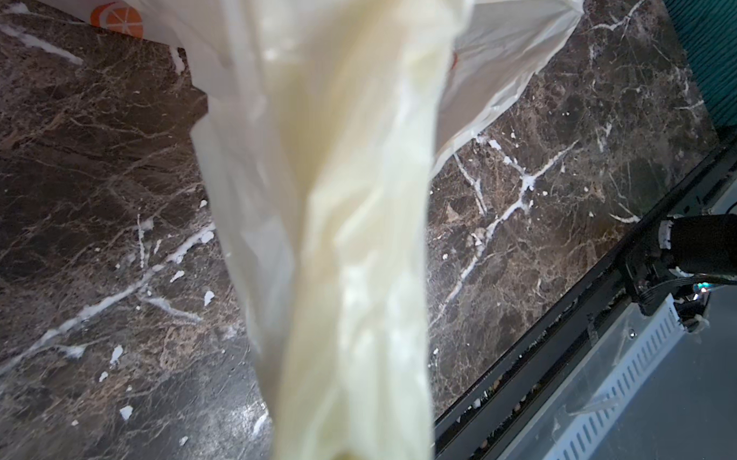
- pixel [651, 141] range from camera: 47.2 centimeters
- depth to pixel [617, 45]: 46.0 centimeters
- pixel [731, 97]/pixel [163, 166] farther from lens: Pixel [731, 97]
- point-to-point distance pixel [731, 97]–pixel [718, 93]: 1.7 centimeters
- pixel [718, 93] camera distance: 58.0 centimeters
